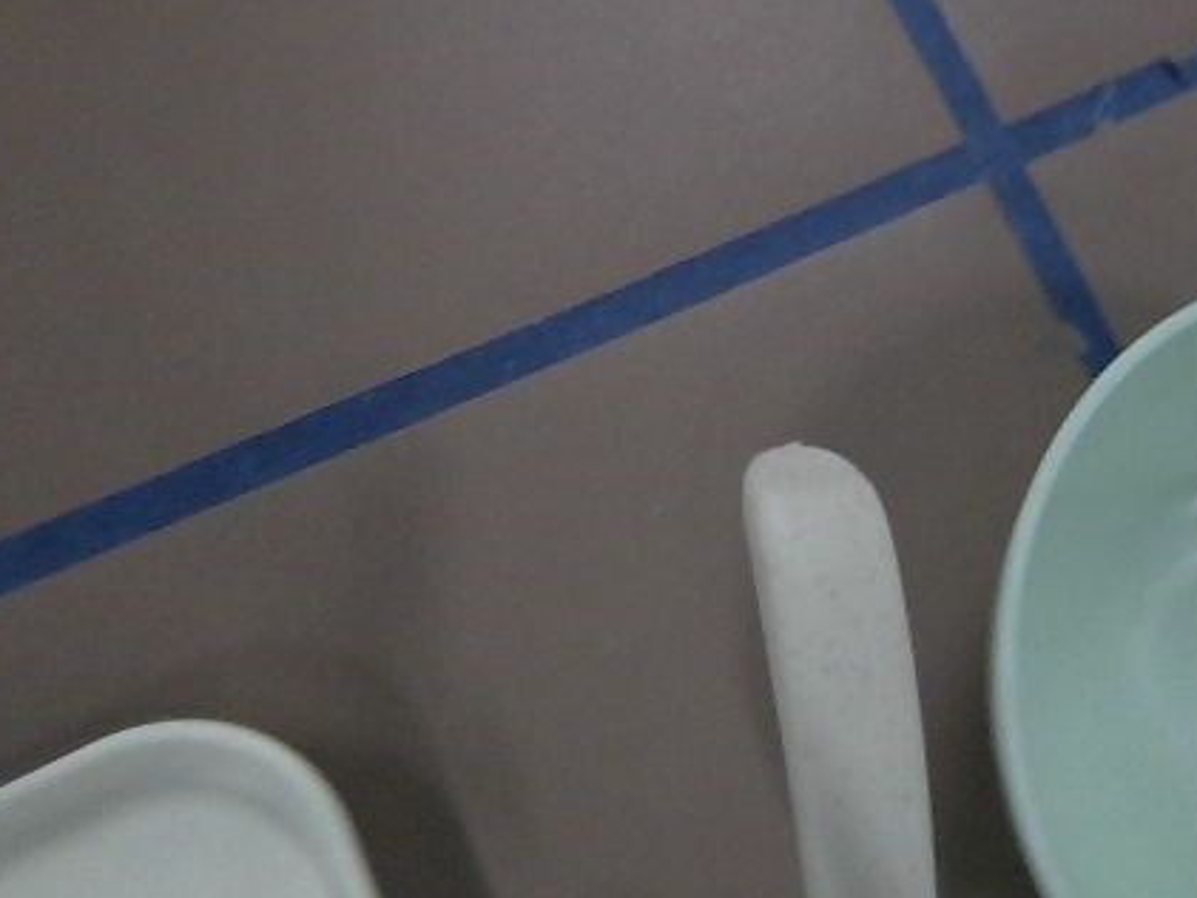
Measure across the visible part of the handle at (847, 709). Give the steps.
Physical span ≈ 1.4 cm
Endpoints: (777, 721), (921, 698)
Span in the image = √((921 - 777)² + (721 - 698)²) = 146 px
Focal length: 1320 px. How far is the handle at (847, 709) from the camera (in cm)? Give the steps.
Distance from the camera = focal length · physical span / span in the image = 1320 · 1.4 / 146 = 12.7 cm
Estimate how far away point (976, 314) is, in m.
0.302
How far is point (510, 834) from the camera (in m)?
0.250
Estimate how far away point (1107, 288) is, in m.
0.310
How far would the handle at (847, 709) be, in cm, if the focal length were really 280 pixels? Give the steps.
Distance from the camera = focal length · physical span / span in the image = 280 · 1.4 / 146 = 2.7 cm
